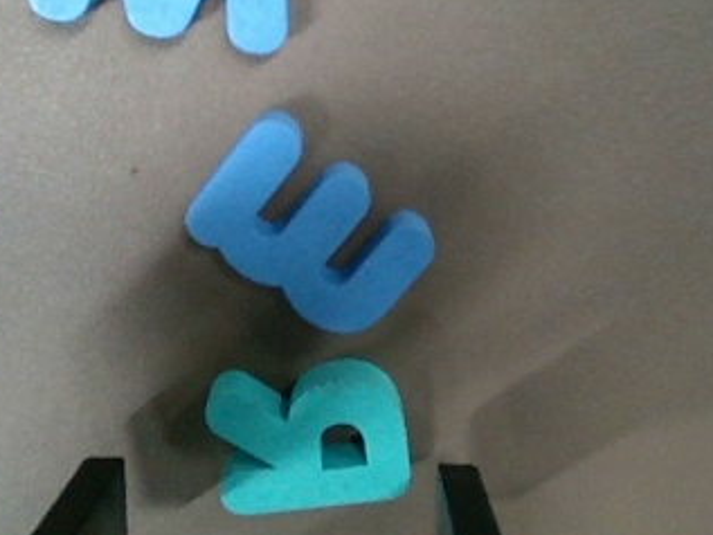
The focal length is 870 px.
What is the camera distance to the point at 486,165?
14.3 cm

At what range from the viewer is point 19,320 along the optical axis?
15.0cm

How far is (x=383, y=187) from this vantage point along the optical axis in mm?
143

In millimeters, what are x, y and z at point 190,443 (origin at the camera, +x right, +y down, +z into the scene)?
(-30, 32, 161)

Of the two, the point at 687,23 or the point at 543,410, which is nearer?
the point at 687,23

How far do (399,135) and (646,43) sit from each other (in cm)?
4.2

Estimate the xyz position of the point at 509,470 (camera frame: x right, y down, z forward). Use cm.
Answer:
(2.8, 3.7, 16.5)

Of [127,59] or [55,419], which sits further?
[55,419]

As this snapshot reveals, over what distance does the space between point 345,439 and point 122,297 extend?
4.7 cm

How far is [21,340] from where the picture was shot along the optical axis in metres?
0.151

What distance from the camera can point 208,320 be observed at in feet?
0.496

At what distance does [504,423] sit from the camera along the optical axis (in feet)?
0.530

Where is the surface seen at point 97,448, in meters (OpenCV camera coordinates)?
(-0.047, 0.033, 0.160)

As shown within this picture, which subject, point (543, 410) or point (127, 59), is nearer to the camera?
point (127, 59)

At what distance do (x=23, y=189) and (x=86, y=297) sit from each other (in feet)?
0.070

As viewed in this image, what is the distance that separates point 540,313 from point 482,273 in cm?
1.3

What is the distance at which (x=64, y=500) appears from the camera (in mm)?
142

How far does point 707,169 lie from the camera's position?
145 mm

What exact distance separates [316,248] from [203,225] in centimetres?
1.8

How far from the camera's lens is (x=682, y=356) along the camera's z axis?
0.158 meters

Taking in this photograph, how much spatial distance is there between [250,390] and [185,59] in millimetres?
57
